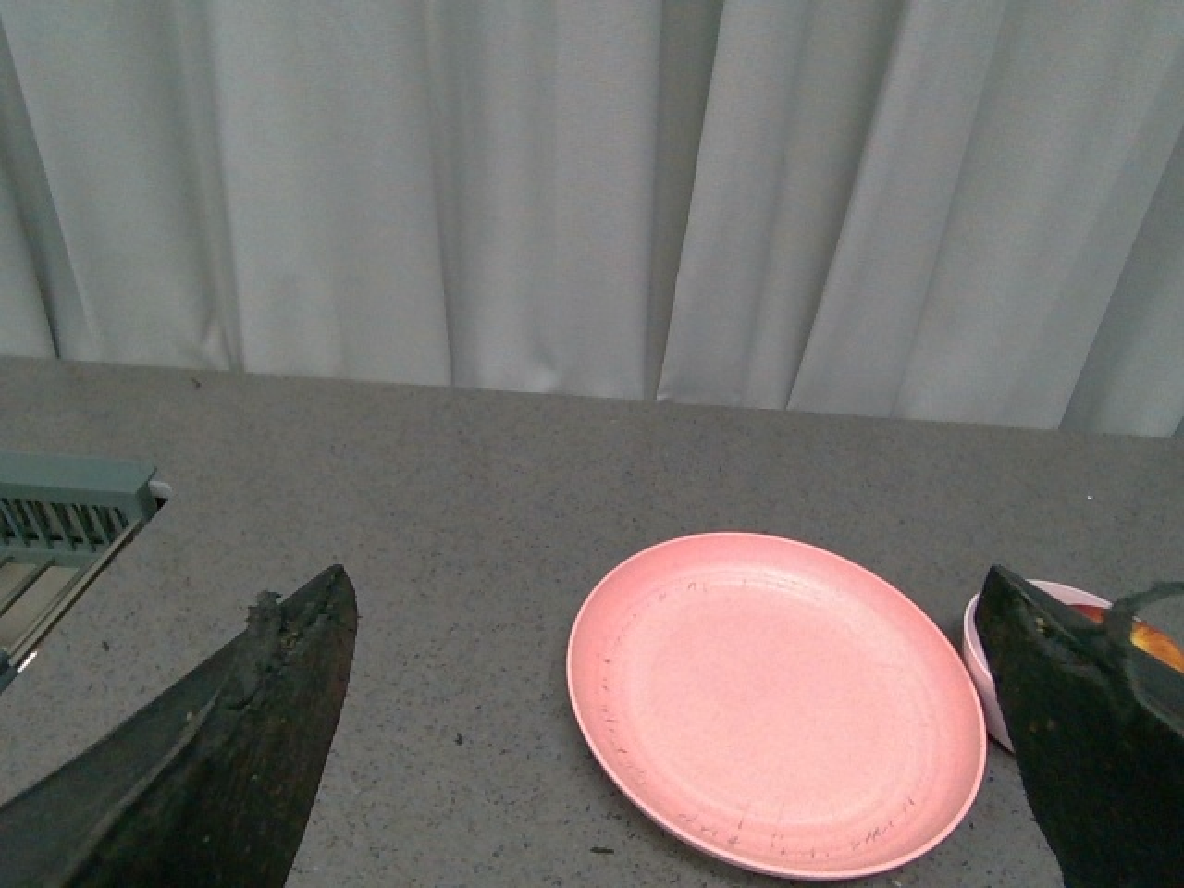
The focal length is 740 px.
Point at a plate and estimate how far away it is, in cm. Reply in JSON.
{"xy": [777, 700], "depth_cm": 42.0}
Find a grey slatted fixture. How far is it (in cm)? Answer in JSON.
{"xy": [65, 518], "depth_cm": 58.0}
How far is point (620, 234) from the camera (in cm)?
62.6
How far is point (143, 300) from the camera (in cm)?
69.5
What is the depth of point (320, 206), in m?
0.63
